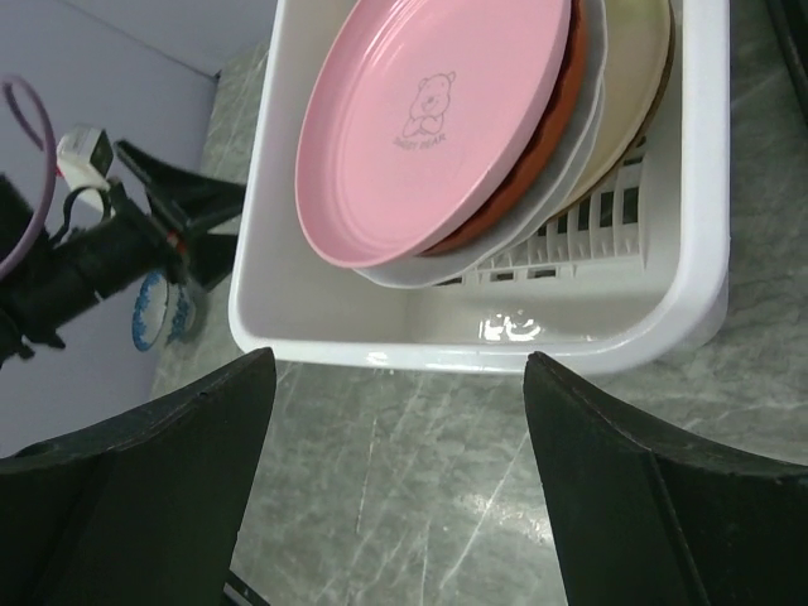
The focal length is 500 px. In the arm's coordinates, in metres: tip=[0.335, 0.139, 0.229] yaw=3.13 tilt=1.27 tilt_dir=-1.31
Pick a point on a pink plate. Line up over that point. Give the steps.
Pink plate: pixel (433, 89)
Spot straight below the gripper: (489, 379)
Gap right in the picture ≈ -0.041 m
Gap up in the picture ≈ 0.166 m
Picture right, in the arm's axes = (cos(yaw), sin(yaw)) = (cos(3.13), sin(3.13)) = (-1.000, 0.012)
Picture up, in the arm's axes = (-sin(yaw), cos(yaw)) = (-0.012, -1.000)
Move = gap right * picture right + gap up * picture up = -0.041 * (-1.000, 0.012) + 0.166 * (-0.012, -1.000) = (0.039, -0.166) m
New position = tip + move = (0.335, 0.139) + (0.039, -0.166) = (0.374, -0.027) m
Distance to move = sqrt(0.039^2 + (-0.166)^2) = 0.171 m
Already lined up (within 0.02 m)? 0.171 >= 0.02, so no
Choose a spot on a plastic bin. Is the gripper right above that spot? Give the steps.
Plastic bin: pixel (619, 284)
Spot straight below the gripper: (489, 379)
Gap right in the picture ≈ 0.002 m
Gap up in the picture ≈ 0.073 m
Picture right, in the arm's axes = (cos(yaw), sin(yaw)) = (cos(3.13), sin(3.13)) = (-1.000, 0.012)
Picture up, in the arm's axes = (-sin(yaw), cos(yaw)) = (-0.012, -1.000)
Move = gap right * picture right + gap up * picture up = 0.002 * (-1.000, 0.012) + 0.073 * (-0.012, -1.000) = (-0.003, -0.073) m
New position = tip + move = (0.335, 0.139) + (-0.003, -0.073) = (0.332, 0.066) m
Distance to move = sqrt((-0.003)^2 + (-0.073)^2) = 0.073 m
Lined up (within 0.02 m)? 0.073 >= 0.02, so no
